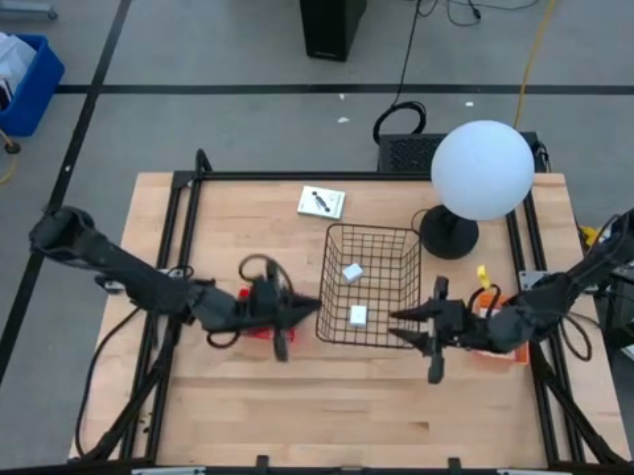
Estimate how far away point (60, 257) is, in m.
0.689
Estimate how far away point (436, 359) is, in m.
0.655
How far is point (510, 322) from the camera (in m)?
0.614
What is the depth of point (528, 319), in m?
0.617
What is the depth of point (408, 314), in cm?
72.4
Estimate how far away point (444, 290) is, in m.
0.721
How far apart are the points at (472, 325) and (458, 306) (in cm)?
6.3
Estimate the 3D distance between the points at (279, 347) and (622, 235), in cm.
57.7
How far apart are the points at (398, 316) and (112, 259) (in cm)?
48.4
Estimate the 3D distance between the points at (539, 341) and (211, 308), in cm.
52.1
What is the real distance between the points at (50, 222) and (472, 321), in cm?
71.4
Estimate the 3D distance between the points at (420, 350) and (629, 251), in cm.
36.3
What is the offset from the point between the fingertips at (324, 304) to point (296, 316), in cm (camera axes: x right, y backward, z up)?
-4.7, 3.2, -1.6
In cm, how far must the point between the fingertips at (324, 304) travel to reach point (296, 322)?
6.0
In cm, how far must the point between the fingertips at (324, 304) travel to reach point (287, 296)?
7.2
